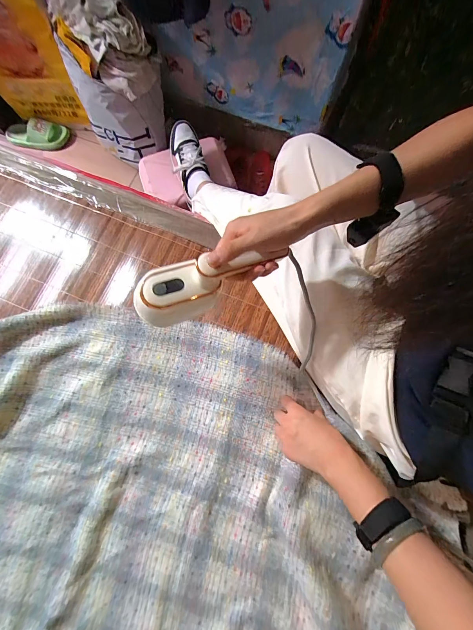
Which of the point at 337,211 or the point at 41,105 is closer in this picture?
the point at 337,211

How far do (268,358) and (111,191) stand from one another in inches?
19.34

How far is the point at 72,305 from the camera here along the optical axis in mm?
558

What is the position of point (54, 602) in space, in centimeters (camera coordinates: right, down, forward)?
(-28.9, 45.6, 45.9)

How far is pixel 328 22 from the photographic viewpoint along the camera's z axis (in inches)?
26.77

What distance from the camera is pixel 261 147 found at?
3.446 feet

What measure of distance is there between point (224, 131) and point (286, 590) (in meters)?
1.28

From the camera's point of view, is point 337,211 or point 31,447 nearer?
point 337,211

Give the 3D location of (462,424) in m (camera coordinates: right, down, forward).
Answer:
(0.246, 0.120, 0.327)

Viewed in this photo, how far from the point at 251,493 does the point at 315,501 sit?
105 millimetres

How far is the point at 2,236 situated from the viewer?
0.62m

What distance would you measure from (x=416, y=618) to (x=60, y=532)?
512mm

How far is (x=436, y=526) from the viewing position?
48.4 centimetres

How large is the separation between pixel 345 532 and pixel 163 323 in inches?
17.15

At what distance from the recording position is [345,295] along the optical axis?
18.11 inches

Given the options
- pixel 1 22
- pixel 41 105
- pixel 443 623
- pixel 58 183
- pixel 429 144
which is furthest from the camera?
pixel 41 105

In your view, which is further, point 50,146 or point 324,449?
point 50,146

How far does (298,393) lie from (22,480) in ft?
1.65

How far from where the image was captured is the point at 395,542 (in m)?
0.31

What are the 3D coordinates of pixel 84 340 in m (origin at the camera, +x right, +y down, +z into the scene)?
(-0.292, 0.048, 0.559)

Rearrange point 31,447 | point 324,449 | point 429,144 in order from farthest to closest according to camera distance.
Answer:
point 31,447 → point 324,449 → point 429,144

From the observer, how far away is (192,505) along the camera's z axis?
49.7 cm

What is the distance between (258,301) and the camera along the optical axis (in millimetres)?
592
